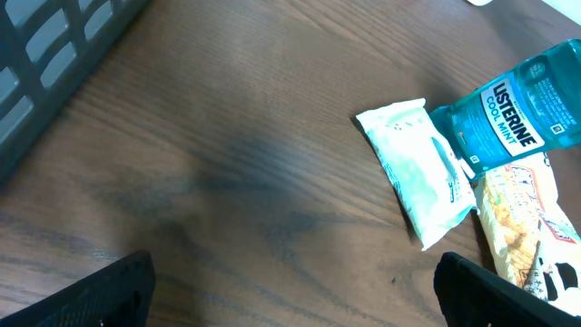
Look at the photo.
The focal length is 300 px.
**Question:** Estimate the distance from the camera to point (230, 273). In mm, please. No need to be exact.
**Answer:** 186 mm

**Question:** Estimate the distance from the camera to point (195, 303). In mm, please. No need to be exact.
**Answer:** 173 mm

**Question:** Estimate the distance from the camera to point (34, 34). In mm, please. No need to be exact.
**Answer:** 120 mm

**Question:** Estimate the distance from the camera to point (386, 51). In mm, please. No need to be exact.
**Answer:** 319 mm

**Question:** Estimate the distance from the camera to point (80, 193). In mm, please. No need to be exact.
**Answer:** 167 mm

